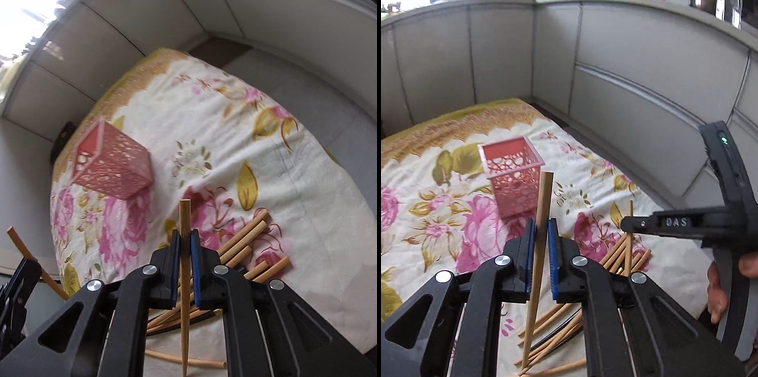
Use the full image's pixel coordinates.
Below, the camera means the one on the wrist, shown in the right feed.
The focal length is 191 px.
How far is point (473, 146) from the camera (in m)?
0.43
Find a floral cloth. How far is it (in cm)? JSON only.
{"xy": [420, 211], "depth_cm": 29.0}
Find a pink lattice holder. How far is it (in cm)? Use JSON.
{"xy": [512, 180], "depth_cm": 24.9}
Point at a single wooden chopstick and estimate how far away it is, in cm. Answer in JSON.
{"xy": [540, 254], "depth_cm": 11.9}
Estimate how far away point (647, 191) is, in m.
0.78
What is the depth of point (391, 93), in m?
0.67
